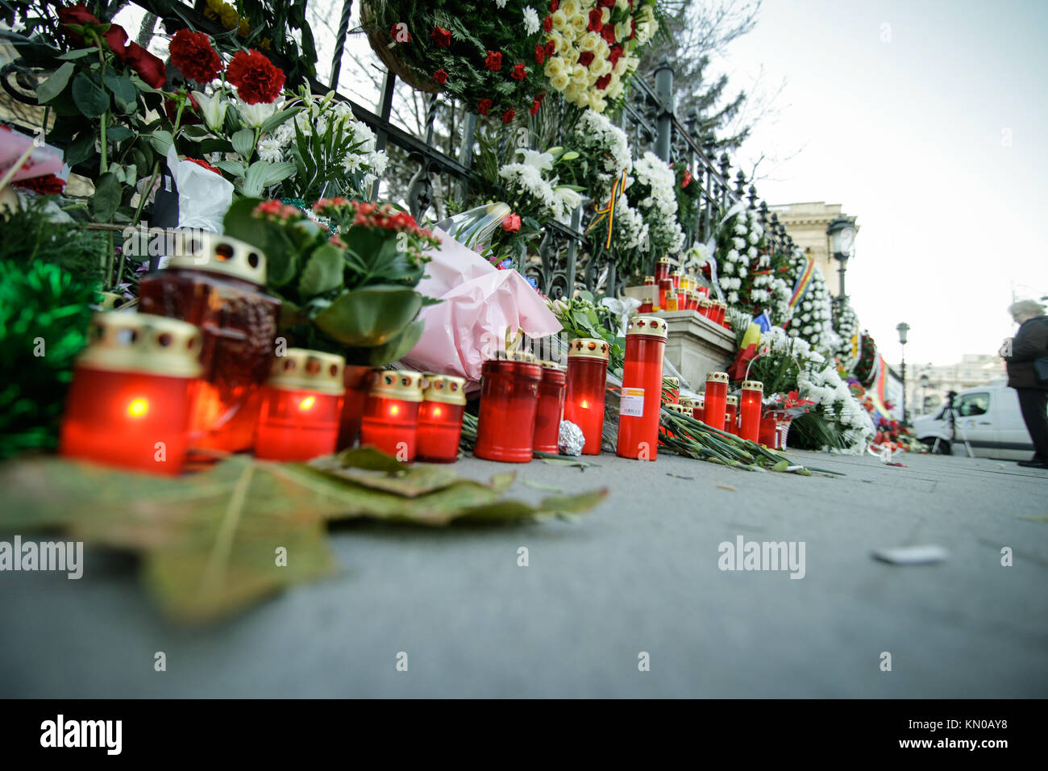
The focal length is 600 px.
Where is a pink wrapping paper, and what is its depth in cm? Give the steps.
Position in the image: (472, 311)
Edges: (404, 358), (525, 280)
Span in pixels = √((525 − 404)² + (358 − 280)²) = 144 px
Real span ≈ 17.4 cm
Distance from the camera = focal length × real span ÷ span in pixels = 600 × 17.4 ÷ 144 = 72.5 cm
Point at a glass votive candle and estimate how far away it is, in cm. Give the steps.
Position in the image: (135, 393)
Edges: (114, 464), (155, 316)
Span in pixels = √((155 − 114)² + (464 − 316)²) = 154 px
Real span ≈ 8.4 cm
Distance from the camera = focal length × real span ÷ span in pixels = 600 × 8.4 ÷ 154 = 32.7 cm
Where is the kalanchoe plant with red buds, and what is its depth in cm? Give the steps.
Position in the image: (342, 274)
Edges: (234, 202), (422, 328)
Span in pixels = √((422 − 234)² + (328 − 202)²) = 226 px
Real span ≈ 17.9 cm
Distance from the camera = focal length × real span ÷ span in pixels = 600 × 17.9 ÷ 226 = 47.5 cm
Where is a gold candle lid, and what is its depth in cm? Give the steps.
Position in the image: (142, 345)
Edges: (87, 340), (199, 351)
Span in pixels = √((199 − 87)² + (351 − 340)²) = 113 px
Real span ≈ 6.1 cm
Distance from the camera = focal length × real span ÷ span in pixels = 600 × 6.1 ÷ 113 = 32.4 cm
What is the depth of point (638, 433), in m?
0.807
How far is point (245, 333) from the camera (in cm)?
40.4
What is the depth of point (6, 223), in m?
0.453
